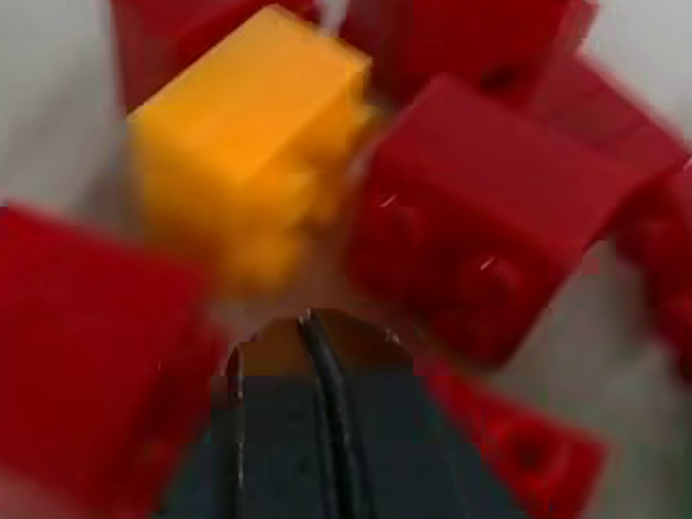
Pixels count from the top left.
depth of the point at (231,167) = 112 mm
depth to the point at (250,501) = 62 mm
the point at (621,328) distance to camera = 141 mm
